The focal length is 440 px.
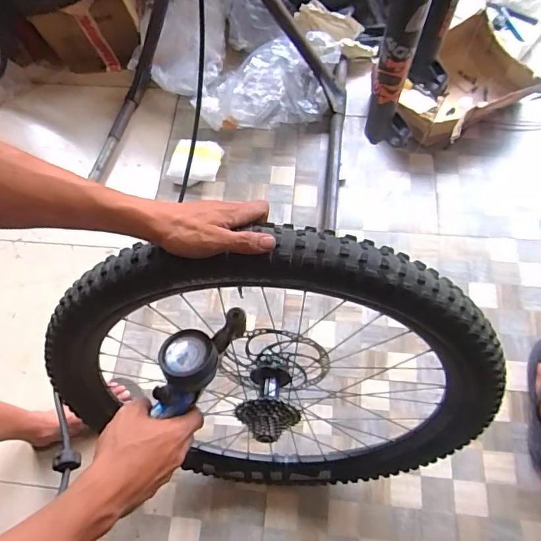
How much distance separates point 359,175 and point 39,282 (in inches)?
36.73

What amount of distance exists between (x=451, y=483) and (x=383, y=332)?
35.2 centimetres

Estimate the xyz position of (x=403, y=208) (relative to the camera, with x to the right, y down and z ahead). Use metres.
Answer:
(0.372, -0.175, 1.239)

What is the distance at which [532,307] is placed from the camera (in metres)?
1.118

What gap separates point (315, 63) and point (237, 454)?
1048mm

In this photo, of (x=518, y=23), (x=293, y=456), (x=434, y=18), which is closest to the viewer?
(x=434, y=18)

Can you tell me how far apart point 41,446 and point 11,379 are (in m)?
0.185

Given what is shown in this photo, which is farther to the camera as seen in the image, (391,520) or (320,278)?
(391,520)

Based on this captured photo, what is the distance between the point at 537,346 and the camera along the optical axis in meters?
1.051

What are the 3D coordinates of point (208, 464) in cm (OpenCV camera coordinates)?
(-12.9, 40.1, 91.5)

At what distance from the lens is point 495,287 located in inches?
44.66

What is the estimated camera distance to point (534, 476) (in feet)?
3.133

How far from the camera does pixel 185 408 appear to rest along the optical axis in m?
0.506

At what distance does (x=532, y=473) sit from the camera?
957mm

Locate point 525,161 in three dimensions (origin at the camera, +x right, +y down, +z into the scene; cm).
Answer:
(72.7, -31.1, 126.1)

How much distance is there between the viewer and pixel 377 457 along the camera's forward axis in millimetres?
848

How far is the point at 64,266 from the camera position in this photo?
4.014ft

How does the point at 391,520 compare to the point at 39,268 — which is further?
the point at 39,268

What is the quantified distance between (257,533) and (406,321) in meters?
0.664

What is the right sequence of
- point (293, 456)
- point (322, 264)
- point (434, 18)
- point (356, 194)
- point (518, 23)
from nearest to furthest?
point (322, 264)
point (434, 18)
point (293, 456)
point (356, 194)
point (518, 23)

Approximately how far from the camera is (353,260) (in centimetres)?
47.0

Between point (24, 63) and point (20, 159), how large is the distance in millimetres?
1409

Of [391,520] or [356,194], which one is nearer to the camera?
[391,520]
